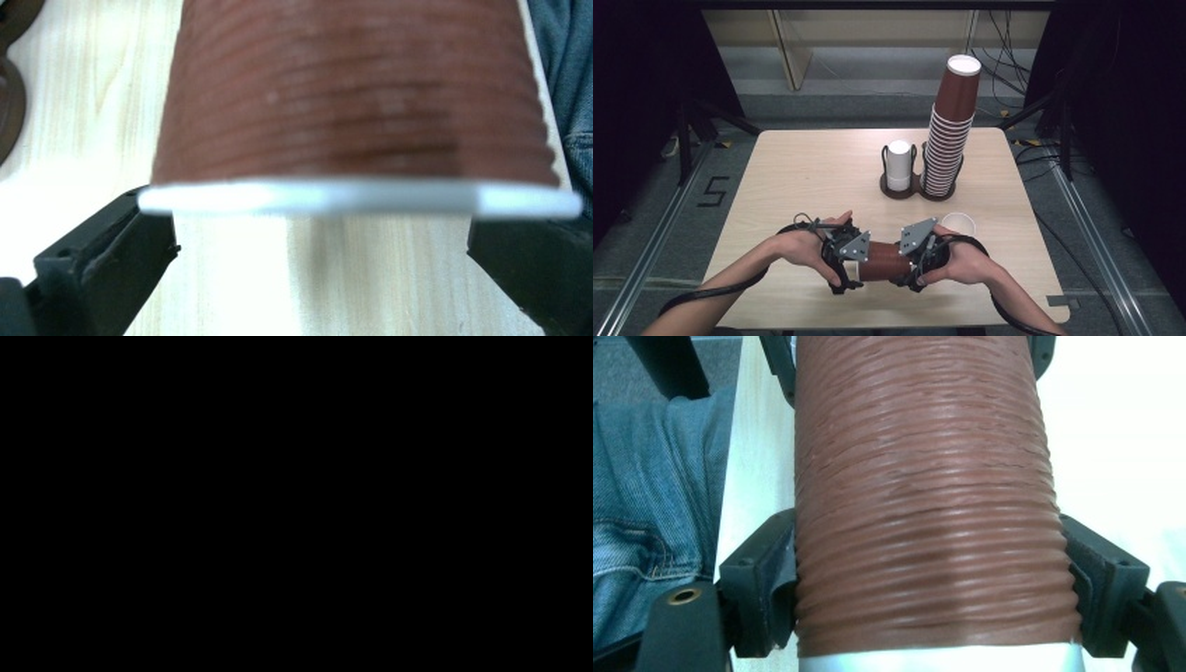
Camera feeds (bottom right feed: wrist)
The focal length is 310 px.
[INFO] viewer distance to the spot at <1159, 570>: 17.5 centimetres
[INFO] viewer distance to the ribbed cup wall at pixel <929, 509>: 5.7 centimetres
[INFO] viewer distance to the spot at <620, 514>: 20.2 centimetres
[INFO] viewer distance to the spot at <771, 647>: 6.7 centimetres
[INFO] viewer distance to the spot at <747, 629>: 6.4 centimetres
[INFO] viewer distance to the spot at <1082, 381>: 23.5 centimetres
